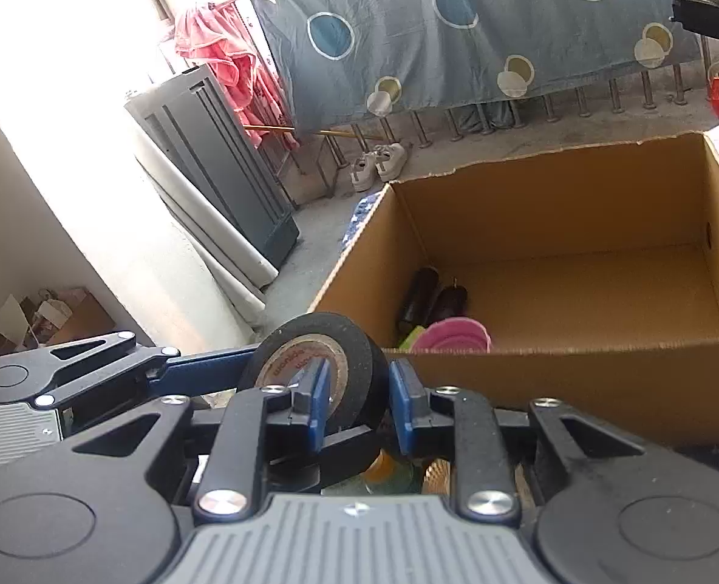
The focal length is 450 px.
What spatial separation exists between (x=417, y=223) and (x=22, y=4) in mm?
1240

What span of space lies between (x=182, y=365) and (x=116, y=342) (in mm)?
40

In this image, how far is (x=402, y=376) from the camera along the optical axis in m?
0.120

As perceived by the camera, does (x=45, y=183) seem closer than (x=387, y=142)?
Yes

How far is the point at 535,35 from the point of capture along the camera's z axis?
1533mm

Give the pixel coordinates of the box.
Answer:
(594, 366)

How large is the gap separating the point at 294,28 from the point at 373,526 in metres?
2.217

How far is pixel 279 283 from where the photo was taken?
1724 millimetres

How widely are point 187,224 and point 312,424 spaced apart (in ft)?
4.463

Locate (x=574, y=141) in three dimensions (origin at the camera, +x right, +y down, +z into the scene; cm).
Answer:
(86.9, -59.7, 161.7)

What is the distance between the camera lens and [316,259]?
1.750 m

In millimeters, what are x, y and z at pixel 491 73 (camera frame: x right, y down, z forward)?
(564, -920, 1720)

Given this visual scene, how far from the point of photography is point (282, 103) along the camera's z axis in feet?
7.286

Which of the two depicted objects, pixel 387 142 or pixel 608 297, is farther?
pixel 387 142

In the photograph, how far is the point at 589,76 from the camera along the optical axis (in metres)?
1.563

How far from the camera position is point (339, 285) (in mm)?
389

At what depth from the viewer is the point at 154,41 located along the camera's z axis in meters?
1.965

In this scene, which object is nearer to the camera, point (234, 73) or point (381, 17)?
point (381, 17)

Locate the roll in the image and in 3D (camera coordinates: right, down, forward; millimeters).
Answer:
[354,357], at (-2, 21, 144)
